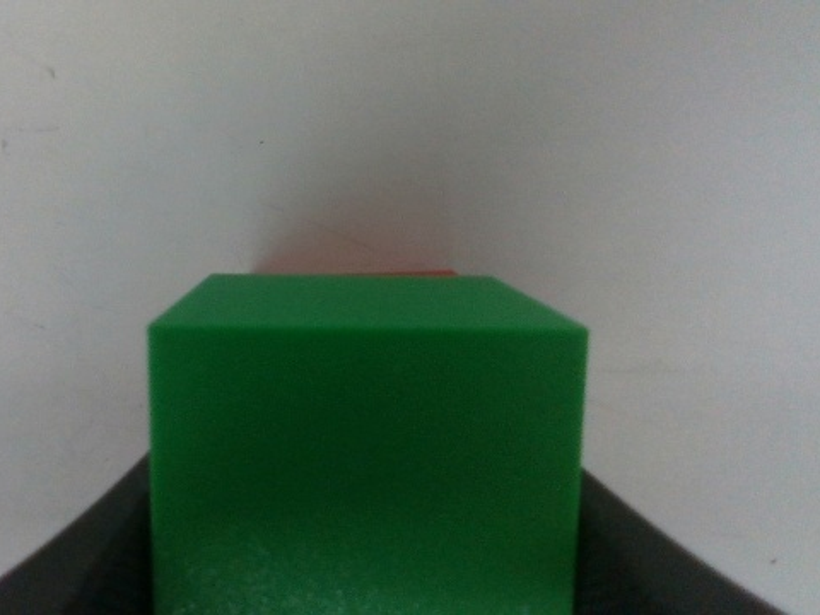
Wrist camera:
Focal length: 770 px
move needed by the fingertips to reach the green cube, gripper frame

Right by 0.001 m, up by 0.027 m, back by 0.015 m.

